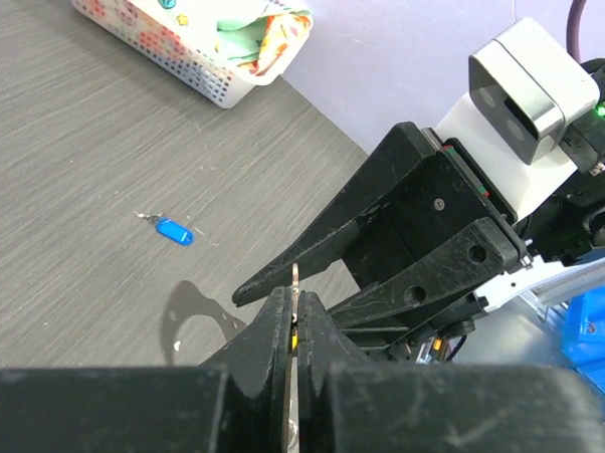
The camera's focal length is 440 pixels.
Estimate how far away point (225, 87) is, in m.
0.637
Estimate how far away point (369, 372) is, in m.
0.035
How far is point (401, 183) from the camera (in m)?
0.199
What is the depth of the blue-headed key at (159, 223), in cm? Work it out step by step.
Actual size ≈ 7.3 cm
Edge pixels: (140, 213), (193, 241)
Size in pixels = √((193 - 140)² + (241 - 213)²) = 60 px
Depth = focal length · actual size / size in pixels = 440 · 7.3 / 60 = 53.5 cm
